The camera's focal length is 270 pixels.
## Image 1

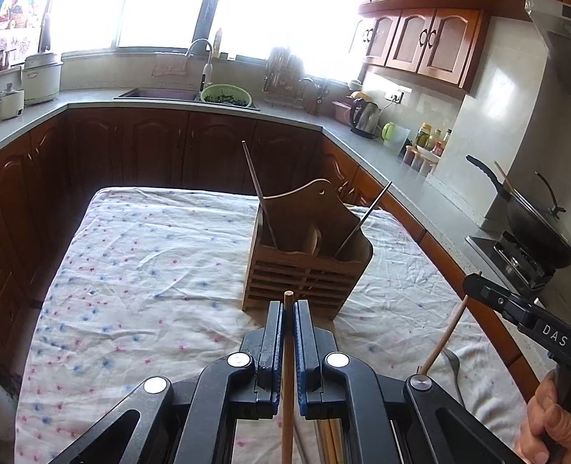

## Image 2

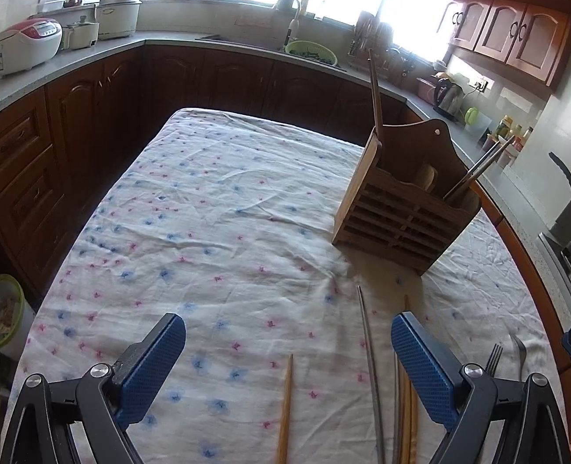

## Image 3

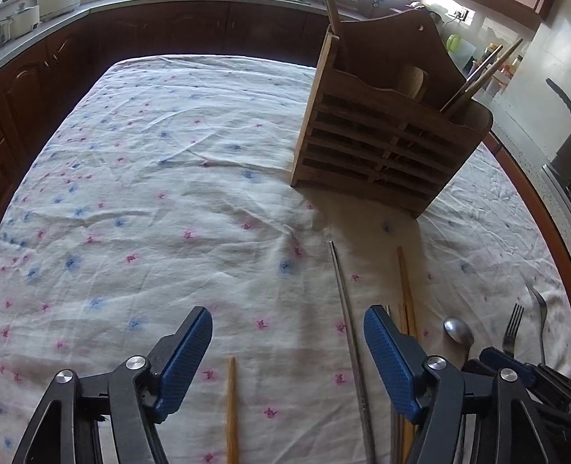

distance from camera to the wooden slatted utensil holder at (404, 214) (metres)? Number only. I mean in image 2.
0.29

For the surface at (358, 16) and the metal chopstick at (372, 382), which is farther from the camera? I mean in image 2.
surface at (358, 16)

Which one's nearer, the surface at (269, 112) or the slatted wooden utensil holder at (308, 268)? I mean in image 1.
slatted wooden utensil holder at (308, 268)

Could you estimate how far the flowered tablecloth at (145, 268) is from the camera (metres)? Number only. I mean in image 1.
0.38

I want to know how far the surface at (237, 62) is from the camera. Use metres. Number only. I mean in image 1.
1.54

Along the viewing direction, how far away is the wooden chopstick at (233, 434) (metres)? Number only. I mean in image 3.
0.12

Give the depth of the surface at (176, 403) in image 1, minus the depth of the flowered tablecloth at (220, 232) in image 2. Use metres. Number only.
-0.24

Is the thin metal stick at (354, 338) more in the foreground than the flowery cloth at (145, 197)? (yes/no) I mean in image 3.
Yes

